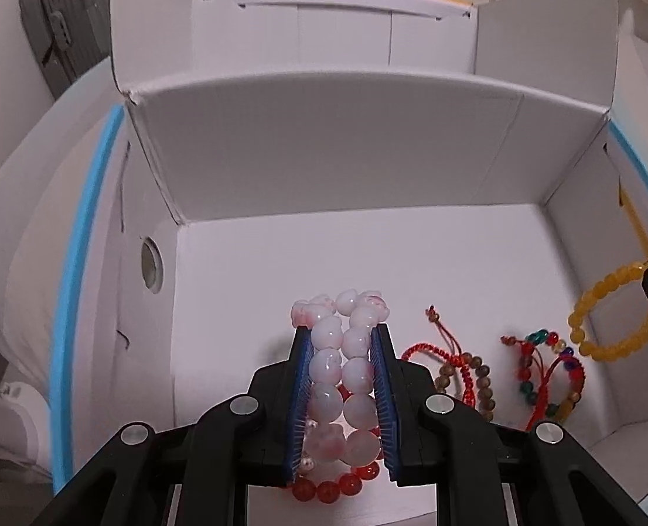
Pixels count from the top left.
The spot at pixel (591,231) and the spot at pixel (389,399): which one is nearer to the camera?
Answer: the spot at pixel (389,399)
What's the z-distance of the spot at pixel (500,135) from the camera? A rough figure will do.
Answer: 218 mm
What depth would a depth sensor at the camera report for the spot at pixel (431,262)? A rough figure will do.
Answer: 258 mm
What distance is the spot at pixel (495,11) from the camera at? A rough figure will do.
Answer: 313 mm
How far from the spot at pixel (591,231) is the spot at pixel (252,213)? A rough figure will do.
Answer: 276 mm
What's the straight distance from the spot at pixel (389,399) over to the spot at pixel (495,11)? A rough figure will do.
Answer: 443 mm
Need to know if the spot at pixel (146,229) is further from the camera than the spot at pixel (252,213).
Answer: no
